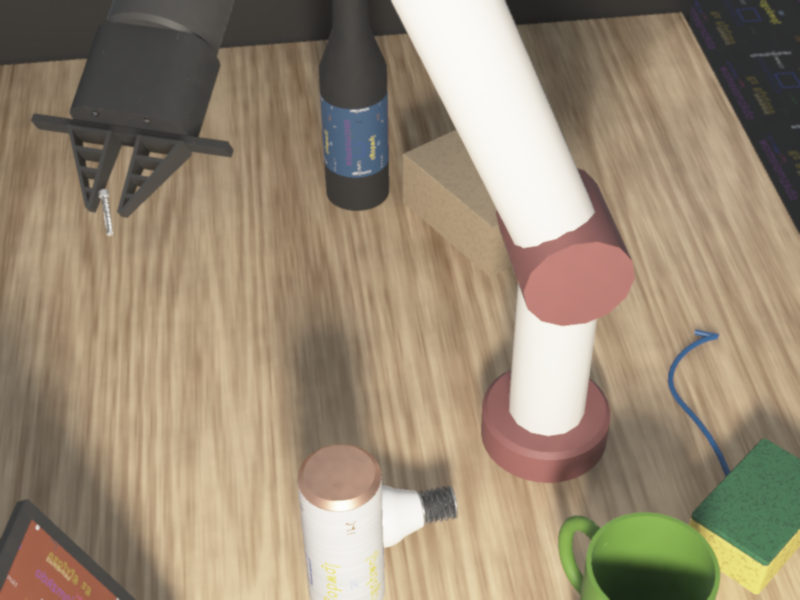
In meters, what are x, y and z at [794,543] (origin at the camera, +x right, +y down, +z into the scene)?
(0.277, 0.171, 0.913)

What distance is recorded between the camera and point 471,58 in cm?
72.2

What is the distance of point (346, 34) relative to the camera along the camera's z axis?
3.583ft

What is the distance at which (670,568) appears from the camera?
0.849m

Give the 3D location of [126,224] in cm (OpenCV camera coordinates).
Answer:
(-25.2, -6.9, 119.7)

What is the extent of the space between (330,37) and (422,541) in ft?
1.438

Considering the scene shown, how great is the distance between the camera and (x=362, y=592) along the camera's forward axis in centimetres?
86.8

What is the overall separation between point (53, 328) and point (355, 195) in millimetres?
295

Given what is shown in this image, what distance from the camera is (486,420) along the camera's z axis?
980 millimetres

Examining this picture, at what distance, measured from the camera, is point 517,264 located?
852 millimetres

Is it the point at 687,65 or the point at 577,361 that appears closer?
the point at 577,361

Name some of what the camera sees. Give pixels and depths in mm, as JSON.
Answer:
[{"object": "mug", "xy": [640, 559], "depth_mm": 854}]

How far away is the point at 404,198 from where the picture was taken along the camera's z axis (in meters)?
1.210

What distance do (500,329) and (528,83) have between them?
1.225ft

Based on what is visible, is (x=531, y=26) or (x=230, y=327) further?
(x=531, y=26)

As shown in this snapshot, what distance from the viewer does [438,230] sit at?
118.2 cm

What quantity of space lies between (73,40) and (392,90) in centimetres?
34.5

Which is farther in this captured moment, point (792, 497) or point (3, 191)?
point (3, 191)
